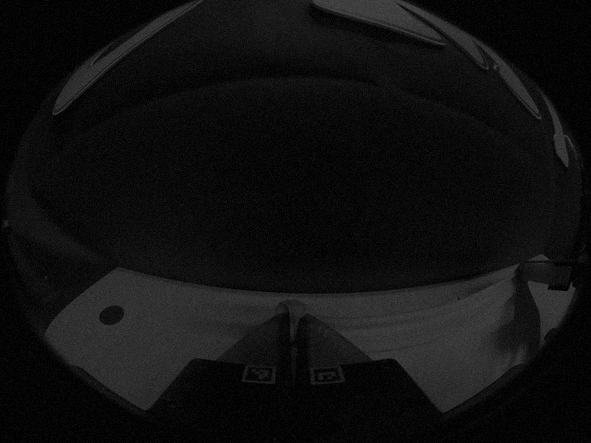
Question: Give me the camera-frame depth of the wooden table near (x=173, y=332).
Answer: roughly 159mm

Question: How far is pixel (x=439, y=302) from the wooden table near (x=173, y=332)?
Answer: roughly 347mm

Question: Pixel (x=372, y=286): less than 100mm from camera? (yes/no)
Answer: no

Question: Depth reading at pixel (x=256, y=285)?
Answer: roughly 224mm

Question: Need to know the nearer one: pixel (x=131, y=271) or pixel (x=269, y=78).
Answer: pixel (x=269, y=78)

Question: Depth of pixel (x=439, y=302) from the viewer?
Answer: roughly 202mm

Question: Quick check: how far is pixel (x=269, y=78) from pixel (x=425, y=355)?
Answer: roughly 303mm

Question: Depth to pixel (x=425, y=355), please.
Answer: roughly 123mm

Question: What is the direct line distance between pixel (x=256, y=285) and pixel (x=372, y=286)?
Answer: roughly 142mm

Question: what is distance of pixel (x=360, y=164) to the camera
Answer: roughly 131mm

